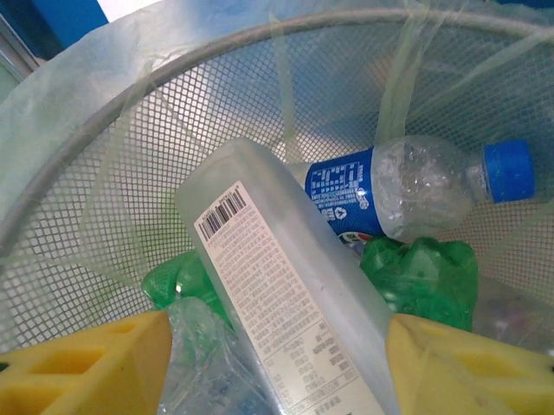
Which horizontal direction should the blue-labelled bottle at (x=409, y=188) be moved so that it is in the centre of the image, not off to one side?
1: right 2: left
2: left
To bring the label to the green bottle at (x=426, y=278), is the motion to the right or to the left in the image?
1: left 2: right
2: right
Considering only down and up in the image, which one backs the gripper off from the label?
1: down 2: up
2: up
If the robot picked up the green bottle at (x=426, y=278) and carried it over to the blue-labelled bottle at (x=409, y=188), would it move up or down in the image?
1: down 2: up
2: up
